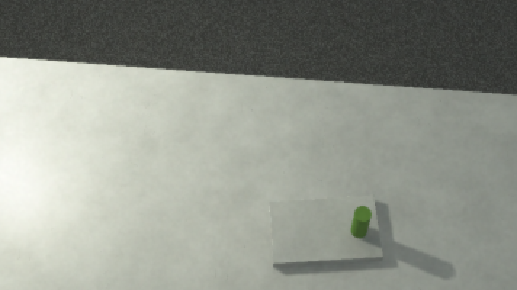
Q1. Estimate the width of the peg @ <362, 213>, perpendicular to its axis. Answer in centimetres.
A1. 2.3

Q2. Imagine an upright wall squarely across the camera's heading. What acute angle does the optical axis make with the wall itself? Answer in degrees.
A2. 31

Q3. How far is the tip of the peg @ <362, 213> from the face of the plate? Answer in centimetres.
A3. 5.5

